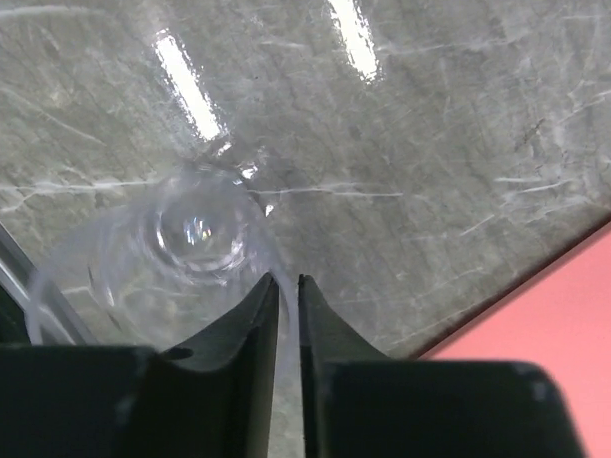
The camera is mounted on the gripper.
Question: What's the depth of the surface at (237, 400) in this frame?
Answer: 3 in

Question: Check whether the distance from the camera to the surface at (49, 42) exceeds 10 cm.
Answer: yes

